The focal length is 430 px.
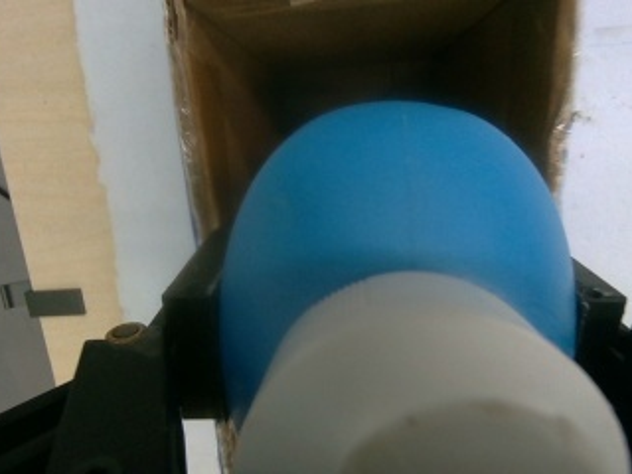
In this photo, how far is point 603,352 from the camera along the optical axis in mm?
90

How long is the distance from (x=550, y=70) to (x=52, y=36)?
0.309 meters

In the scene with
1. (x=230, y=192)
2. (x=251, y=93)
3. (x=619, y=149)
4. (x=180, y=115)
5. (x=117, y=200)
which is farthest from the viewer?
(x=117, y=200)

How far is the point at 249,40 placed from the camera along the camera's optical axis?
157 mm

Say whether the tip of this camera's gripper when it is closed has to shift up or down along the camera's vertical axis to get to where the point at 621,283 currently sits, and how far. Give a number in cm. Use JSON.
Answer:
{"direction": "down", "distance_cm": 2.3}

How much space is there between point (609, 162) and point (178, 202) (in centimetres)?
28.0

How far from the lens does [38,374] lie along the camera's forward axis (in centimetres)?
110.2

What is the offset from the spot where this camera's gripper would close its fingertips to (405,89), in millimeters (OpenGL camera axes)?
(42, 97, -147)

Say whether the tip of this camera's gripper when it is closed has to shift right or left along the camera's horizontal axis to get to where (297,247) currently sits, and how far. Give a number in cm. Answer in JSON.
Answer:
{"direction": "left", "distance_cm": 1.7}

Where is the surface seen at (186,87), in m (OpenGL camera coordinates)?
(-0.033, 0.039, -0.112)

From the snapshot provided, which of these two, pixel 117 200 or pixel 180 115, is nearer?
pixel 180 115

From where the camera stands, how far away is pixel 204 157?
4.72 inches

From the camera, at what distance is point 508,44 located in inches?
5.22

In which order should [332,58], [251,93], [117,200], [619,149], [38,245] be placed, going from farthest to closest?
[38,245] → [117,200] → [619,149] → [332,58] → [251,93]

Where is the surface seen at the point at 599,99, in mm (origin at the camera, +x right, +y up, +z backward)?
(172, 83, -252)

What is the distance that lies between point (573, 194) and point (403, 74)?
0.433ft

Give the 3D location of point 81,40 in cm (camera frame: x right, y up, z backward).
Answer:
(-15.0, 12.6, -27.9)

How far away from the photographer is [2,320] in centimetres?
108.1

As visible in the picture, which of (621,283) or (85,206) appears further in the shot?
(85,206)

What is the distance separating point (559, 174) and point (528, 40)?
40 millimetres

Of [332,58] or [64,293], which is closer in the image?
[332,58]

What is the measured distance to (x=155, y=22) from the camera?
10.67 inches

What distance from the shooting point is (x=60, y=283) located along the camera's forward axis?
332mm

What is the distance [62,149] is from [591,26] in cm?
35.0

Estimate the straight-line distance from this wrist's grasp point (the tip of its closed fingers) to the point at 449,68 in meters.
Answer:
0.152

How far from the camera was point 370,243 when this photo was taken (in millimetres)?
80

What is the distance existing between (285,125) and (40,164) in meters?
0.183
